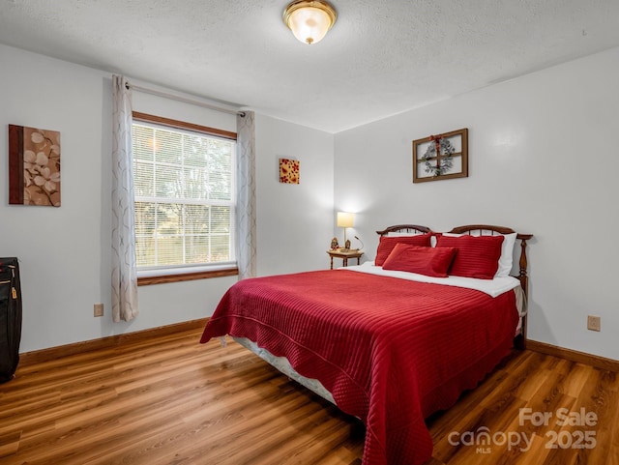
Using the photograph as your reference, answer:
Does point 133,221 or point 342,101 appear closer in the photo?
point 133,221

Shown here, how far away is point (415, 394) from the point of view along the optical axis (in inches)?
55.1

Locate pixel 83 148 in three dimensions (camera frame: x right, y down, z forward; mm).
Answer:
(-1956, -729, 2738)

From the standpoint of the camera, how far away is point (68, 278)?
8.75ft

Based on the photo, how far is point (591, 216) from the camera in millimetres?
2484

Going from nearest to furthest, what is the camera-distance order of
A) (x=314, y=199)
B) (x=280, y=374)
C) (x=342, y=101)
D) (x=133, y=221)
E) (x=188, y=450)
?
(x=188, y=450) < (x=280, y=374) < (x=133, y=221) < (x=342, y=101) < (x=314, y=199)

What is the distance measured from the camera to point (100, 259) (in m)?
2.82

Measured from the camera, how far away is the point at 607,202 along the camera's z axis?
95.1 inches

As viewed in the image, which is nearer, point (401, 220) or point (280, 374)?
point (280, 374)

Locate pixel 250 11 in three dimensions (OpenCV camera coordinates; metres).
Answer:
(-0.37, -1.40, 2.00)

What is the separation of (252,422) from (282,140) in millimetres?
3264

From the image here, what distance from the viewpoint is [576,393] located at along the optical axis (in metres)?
2.05

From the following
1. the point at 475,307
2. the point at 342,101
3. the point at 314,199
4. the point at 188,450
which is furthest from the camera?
the point at 314,199

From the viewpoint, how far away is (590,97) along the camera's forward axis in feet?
8.19

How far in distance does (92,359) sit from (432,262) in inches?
119

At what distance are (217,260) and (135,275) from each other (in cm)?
90

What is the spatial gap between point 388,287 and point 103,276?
98.0 inches

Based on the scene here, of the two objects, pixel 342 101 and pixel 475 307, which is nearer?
pixel 475 307

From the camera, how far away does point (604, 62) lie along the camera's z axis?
2.44m

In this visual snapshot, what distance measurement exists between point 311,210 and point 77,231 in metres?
2.68

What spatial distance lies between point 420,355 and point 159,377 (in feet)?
6.09

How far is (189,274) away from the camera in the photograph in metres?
3.32

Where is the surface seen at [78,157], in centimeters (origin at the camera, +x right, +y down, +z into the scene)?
(-198, -65, 272)
